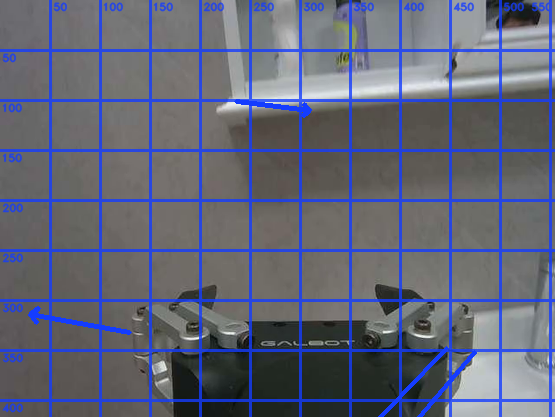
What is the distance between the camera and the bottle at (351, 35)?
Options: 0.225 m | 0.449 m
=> 0.449 m
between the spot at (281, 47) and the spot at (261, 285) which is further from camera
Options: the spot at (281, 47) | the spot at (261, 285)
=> the spot at (261, 285)
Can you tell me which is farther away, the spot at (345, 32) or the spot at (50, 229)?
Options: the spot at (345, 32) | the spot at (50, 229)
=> the spot at (50, 229)
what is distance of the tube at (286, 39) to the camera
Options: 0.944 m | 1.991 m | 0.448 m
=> 0.448 m
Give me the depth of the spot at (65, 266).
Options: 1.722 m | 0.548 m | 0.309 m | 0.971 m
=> 0.548 m
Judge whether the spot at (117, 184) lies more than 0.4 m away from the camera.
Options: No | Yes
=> Yes
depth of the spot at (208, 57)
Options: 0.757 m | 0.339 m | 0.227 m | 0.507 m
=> 0.507 m
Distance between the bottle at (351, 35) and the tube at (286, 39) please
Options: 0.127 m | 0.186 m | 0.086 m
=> 0.086 m
